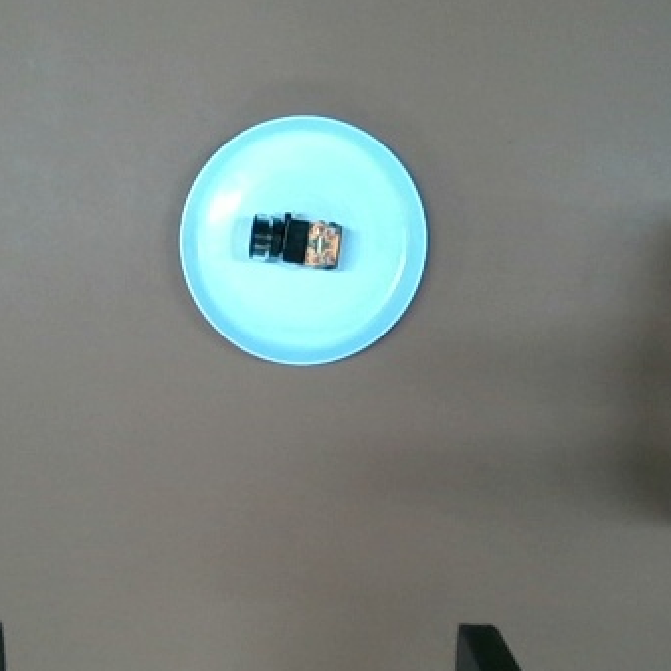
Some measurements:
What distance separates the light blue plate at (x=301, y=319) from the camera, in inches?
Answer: About 23.6 inches.
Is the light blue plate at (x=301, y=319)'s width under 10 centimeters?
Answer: No
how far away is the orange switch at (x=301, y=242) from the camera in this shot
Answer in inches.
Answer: 22.1 inches.
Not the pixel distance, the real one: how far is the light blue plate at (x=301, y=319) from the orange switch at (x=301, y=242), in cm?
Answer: They're about 6.6 centimeters apart.
